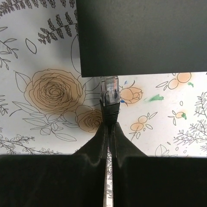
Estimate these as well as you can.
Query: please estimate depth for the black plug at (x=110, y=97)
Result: 116 mm
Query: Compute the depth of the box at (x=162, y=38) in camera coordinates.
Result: 81 mm
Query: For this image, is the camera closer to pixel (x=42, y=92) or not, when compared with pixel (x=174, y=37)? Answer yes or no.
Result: no
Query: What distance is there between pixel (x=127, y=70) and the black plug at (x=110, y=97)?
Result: 31 mm
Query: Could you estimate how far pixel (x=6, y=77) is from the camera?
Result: 112 mm
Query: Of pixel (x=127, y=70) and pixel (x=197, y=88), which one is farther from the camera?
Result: pixel (x=197, y=88)
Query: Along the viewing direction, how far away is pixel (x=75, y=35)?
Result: 101 mm
